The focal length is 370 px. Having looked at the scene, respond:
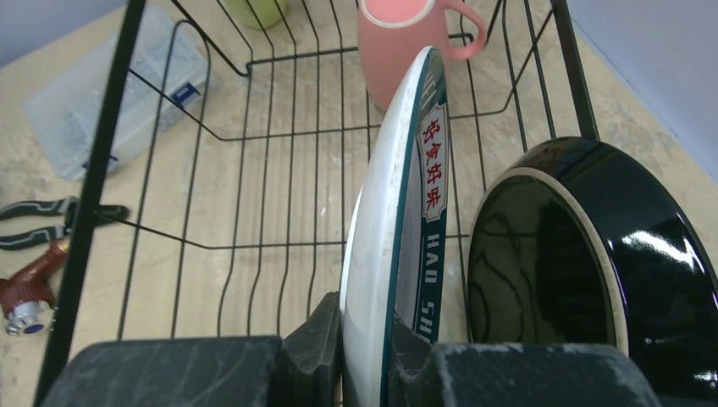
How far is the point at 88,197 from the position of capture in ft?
0.781

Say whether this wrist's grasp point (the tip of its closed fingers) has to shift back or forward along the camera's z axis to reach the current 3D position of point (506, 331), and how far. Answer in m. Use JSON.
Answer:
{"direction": "forward", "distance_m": 0.084}

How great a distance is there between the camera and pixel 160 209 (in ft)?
1.326

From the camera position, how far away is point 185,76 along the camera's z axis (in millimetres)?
405

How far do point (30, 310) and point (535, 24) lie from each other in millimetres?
602

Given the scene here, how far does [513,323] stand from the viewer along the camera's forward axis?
0.222m

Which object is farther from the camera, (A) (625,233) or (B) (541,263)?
(B) (541,263)

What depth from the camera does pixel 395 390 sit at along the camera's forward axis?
67mm

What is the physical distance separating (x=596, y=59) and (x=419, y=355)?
416 millimetres

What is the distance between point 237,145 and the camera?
413 mm

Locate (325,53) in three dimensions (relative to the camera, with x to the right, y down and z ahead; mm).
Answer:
(-46, -179, 426)

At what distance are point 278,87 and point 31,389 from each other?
0.431 meters

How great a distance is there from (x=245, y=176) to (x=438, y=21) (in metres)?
0.246

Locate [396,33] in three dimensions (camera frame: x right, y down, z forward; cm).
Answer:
(2.3, -13.0, 27.2)

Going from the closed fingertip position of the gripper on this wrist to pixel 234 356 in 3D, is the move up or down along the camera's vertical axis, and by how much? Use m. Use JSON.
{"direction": "up", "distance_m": 0.023}

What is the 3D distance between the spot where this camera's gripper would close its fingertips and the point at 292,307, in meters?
0.216

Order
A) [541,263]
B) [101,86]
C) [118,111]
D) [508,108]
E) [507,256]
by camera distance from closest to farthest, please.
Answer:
[541,263], [507,256], [118,111], [508,108], [101,86]

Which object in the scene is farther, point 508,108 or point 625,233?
point 508,108

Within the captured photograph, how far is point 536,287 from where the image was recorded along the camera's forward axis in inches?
7.69

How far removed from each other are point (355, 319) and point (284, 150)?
33.5 cm

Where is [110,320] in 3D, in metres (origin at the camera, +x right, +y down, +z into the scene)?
(-0.262, 0.115, 0.373)

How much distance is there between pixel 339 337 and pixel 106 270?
403 millimetres

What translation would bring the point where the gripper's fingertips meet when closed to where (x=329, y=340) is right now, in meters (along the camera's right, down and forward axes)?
(-0.006, -0.004, -0.057)

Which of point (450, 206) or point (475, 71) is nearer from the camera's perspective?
point (450, 206)

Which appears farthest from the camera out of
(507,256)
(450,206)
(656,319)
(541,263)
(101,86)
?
(101,86)

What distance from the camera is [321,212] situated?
36.7 cm

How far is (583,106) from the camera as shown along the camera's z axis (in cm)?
20.2
